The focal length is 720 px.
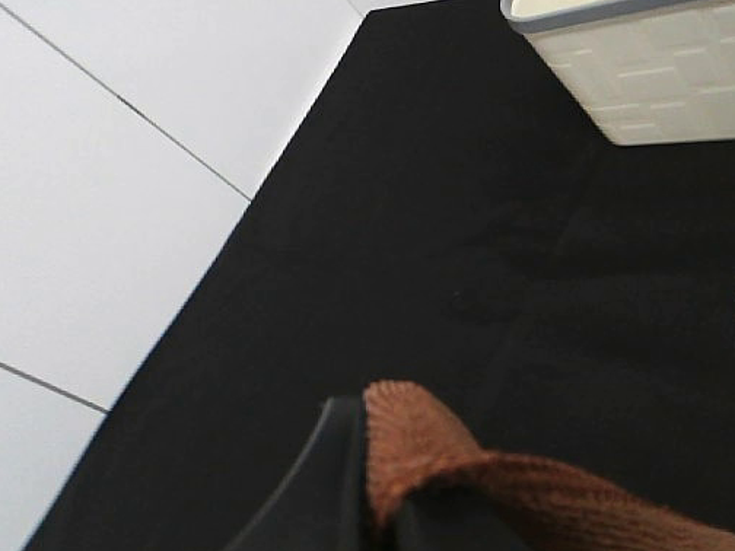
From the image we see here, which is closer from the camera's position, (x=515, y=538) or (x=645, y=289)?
(x=515, y=538)

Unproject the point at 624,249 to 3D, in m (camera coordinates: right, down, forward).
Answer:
(0.194, -0.019, 0.545)

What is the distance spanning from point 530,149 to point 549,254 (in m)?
0.128

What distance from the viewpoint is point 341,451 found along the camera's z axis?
9.6 cm

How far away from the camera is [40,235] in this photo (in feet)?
2.577

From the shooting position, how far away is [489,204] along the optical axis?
0.668 m

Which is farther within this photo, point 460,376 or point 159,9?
point 159,9

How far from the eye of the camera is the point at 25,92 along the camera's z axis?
2.511ft

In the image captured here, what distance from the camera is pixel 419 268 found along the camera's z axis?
0.681 meters

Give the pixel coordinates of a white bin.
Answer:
(677, 43)

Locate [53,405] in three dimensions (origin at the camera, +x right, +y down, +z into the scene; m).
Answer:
(-0.350, 0.145, 0.811)

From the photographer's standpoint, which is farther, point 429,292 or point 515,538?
point 429,292

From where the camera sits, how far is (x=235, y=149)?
94.3 centimetres

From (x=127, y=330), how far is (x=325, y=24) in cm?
51.5

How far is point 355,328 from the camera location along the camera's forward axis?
697mm

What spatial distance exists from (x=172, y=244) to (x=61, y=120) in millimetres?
190

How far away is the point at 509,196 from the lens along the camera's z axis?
65.7 centimetres

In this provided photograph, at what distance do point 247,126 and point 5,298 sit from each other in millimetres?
366

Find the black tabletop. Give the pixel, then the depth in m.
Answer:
(385,232), 0.743 m
